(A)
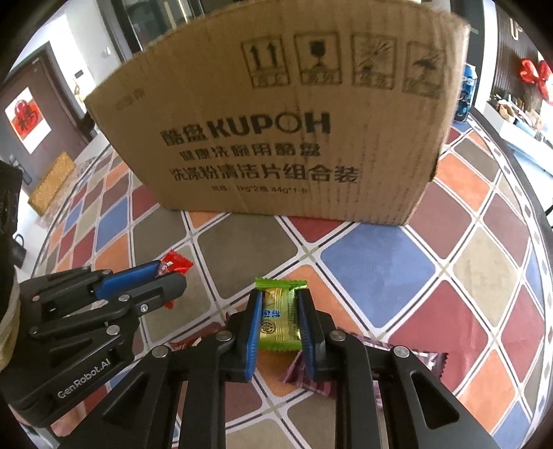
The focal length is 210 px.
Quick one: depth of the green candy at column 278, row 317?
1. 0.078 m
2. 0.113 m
2
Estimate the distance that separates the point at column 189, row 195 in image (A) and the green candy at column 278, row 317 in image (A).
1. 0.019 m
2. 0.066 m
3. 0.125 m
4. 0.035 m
3
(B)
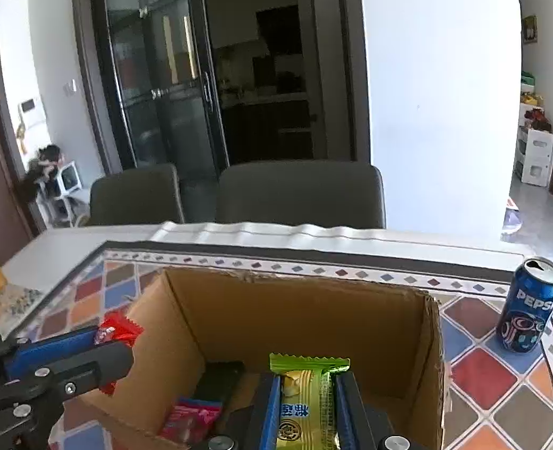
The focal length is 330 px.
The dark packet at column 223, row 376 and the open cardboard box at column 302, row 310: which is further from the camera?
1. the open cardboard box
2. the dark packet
2
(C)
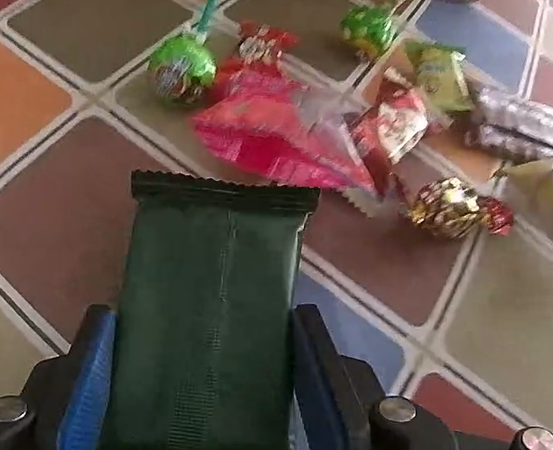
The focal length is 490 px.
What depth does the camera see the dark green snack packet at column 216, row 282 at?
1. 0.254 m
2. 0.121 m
2
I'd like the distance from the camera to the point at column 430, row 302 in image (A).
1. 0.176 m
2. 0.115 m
2
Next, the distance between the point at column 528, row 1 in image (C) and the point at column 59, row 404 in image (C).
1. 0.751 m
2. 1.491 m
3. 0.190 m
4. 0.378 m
4
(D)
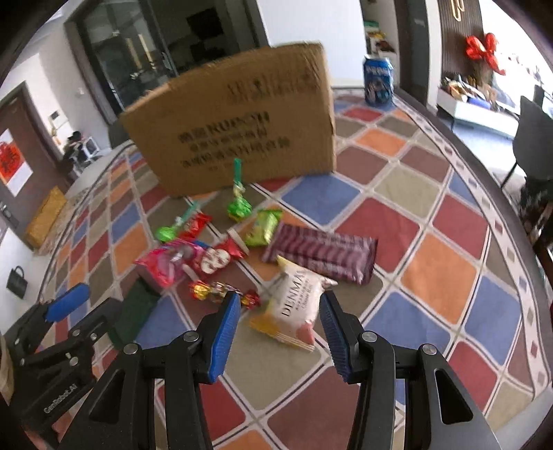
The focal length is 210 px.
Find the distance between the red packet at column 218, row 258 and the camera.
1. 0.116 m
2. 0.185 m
2
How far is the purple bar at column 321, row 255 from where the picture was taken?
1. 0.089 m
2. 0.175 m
2
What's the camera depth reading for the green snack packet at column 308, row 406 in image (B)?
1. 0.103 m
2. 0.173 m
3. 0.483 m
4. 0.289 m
1
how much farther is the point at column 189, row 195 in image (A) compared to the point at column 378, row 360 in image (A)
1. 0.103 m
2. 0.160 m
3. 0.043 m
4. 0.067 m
1
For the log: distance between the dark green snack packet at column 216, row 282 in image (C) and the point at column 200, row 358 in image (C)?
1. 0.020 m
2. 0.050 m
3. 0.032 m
1
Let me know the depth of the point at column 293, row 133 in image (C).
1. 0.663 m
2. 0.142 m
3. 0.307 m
2
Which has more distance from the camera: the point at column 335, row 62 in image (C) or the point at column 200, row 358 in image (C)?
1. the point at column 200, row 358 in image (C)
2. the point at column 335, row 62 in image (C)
2
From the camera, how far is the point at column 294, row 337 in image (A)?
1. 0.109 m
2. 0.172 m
1
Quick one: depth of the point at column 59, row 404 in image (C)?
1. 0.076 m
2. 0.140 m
1
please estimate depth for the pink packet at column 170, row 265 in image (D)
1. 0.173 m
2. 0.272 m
1
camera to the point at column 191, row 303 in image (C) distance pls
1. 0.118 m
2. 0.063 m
1
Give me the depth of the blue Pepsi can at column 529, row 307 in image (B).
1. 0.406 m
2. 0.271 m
2
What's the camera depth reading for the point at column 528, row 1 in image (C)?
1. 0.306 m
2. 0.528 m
1
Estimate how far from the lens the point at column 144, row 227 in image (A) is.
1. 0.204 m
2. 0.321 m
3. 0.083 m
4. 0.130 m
1
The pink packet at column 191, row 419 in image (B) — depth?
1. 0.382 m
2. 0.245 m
2
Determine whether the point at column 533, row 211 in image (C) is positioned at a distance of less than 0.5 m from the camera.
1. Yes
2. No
1
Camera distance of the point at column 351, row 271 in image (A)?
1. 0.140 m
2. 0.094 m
1
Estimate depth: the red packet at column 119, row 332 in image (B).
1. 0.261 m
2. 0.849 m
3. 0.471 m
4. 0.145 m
4
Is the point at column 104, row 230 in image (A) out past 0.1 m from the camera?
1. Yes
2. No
1
